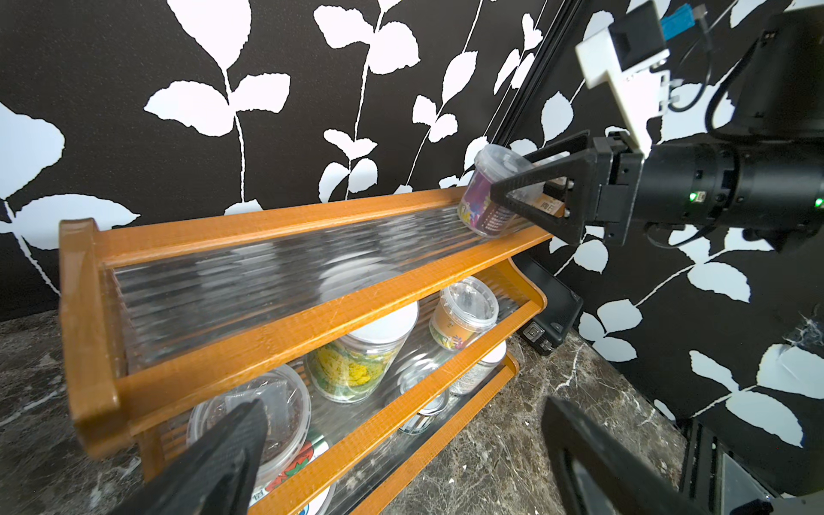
Query: Aligning with the tilted cup at x=479, y=200. Lateral correction? Vertical correction in centimetres? Roughly is fine. Positive means left and up.
Result: -7, 0
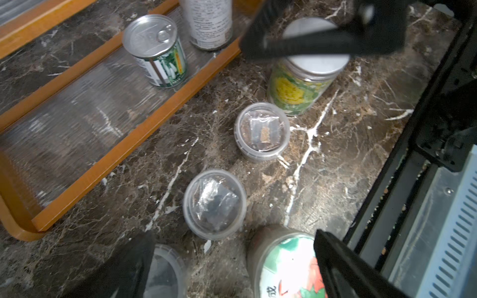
Query: Aligning with the yellow-and-green-labelled jar at x=296, y=90. Lateral correction? Vertical correction in centimetres? Roughly is fine. Positive means left and up.
Result: -8, 5
